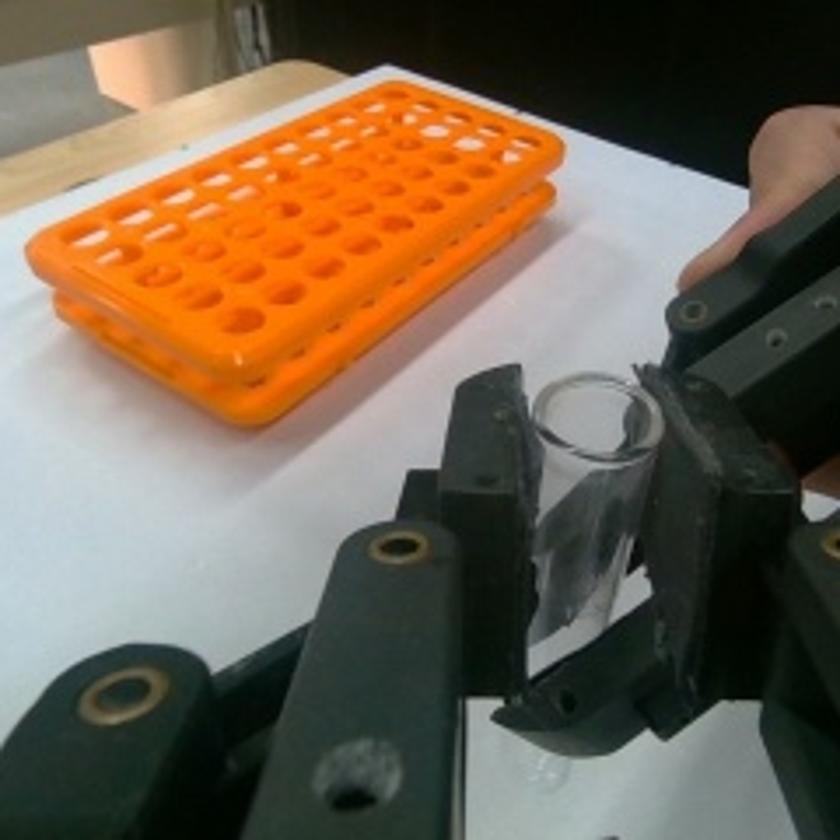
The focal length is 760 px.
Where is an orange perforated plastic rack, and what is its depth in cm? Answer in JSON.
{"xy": [239, 274], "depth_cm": 30.6}
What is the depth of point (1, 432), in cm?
29.3
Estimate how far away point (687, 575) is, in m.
0.082
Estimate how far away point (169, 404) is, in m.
0.311
